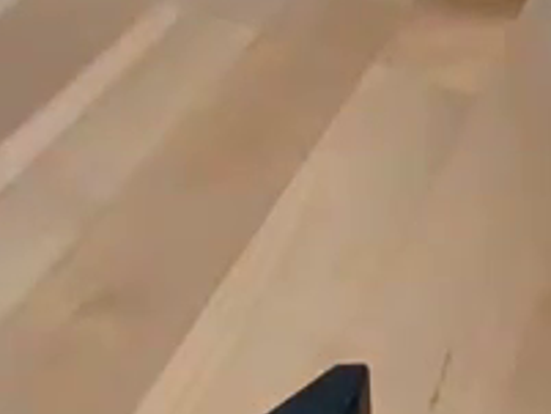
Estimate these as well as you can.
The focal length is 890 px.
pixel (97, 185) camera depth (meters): 0.31
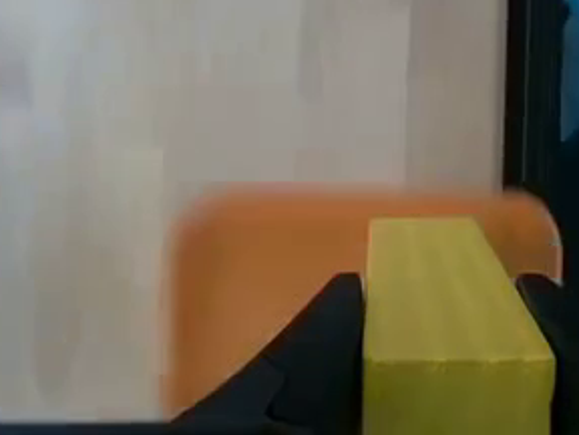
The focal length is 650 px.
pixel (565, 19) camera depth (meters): 0.27
